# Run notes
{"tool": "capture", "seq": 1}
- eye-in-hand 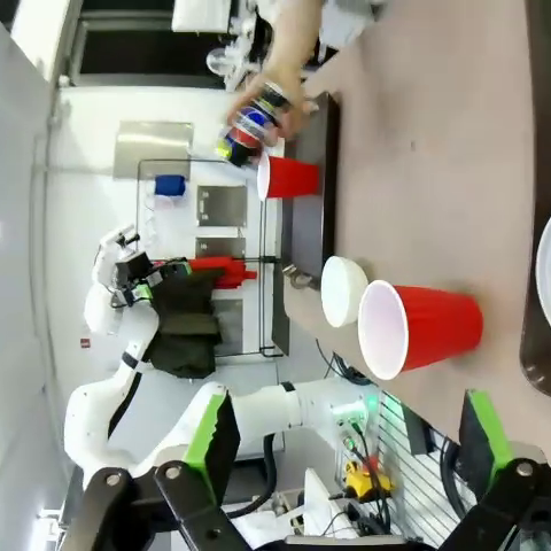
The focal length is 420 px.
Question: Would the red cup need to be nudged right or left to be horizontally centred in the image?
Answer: Left.

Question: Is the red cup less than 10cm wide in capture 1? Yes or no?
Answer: Yes.

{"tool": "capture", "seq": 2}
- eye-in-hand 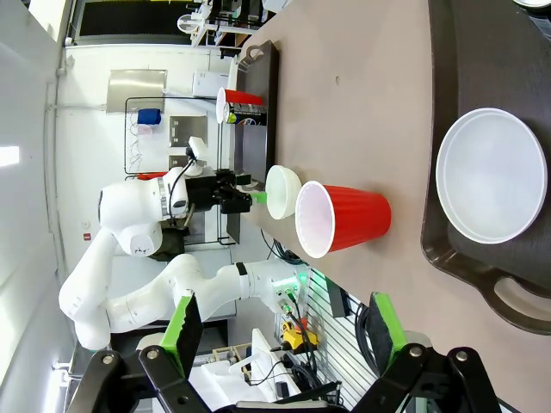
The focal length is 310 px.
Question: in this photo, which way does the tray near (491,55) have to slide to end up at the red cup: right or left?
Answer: Left.

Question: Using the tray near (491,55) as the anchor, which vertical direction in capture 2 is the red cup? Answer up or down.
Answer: Down.

